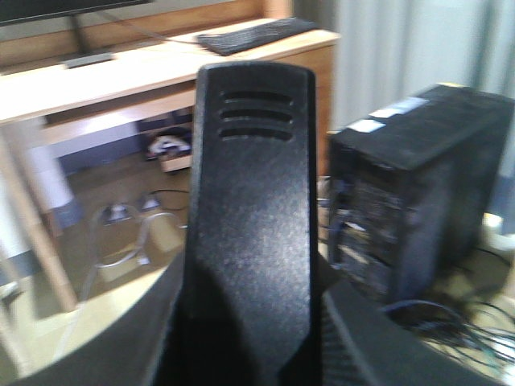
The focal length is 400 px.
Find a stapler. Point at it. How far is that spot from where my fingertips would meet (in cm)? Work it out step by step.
Where the fingertips would meet: at (248, 274), depth ≈ 12.0 cm
Stapler: at (251, 209), depth ≈ 10.1 cm
Forward = object depth - fingertip depth = 10.1 - 12.0 = -1.9 cm
Right of the fingertips ≈ 0.1 cm
Down from the fingertips ≈ -2.1 cm
Total distance = sqrt(forward^2 + right^2 + down^2) = sqrt((-1.9)^2 + 0.1^2 + (-2.1)^2) = 2.8 cm
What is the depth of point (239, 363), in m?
0.09
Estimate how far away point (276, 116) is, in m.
0.11
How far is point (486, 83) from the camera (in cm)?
152.0
